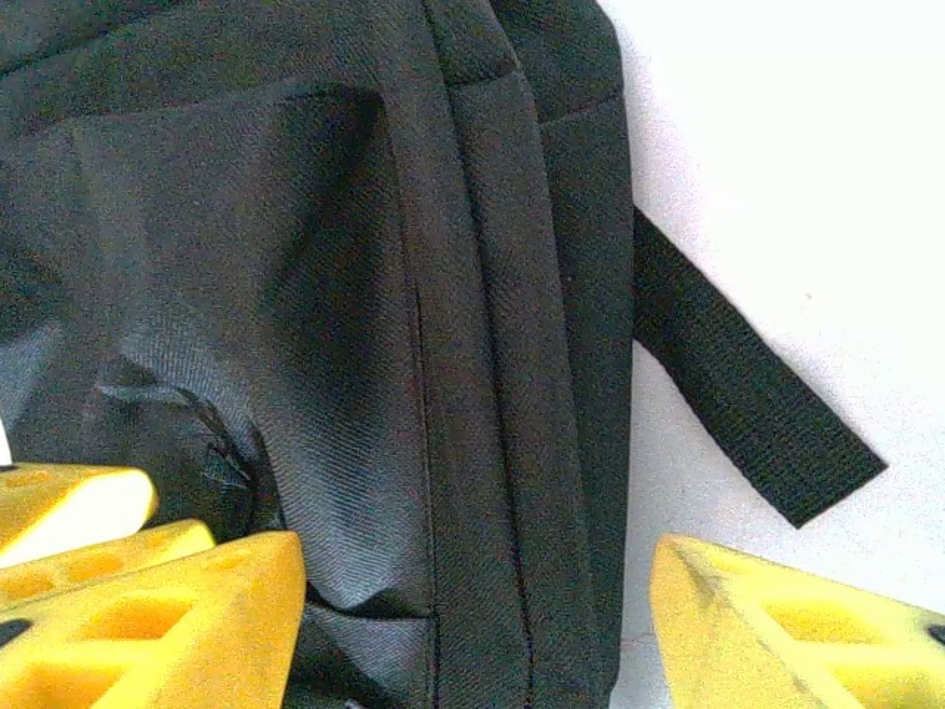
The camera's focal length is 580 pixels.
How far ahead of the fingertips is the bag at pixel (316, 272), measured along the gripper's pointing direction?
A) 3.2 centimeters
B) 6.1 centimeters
B) 6.1 centimeters
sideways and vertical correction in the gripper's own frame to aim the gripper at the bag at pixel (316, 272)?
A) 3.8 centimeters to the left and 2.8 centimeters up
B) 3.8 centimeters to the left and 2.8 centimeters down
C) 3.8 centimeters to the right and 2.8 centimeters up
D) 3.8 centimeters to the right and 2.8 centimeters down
A) 3.8 centimeters to the left and 2.8 centimeters up
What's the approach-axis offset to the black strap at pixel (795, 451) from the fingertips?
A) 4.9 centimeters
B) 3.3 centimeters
A) 4.9 centimeters
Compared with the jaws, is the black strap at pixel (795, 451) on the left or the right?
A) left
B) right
B) right
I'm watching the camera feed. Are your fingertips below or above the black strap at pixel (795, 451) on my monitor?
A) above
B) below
B) below
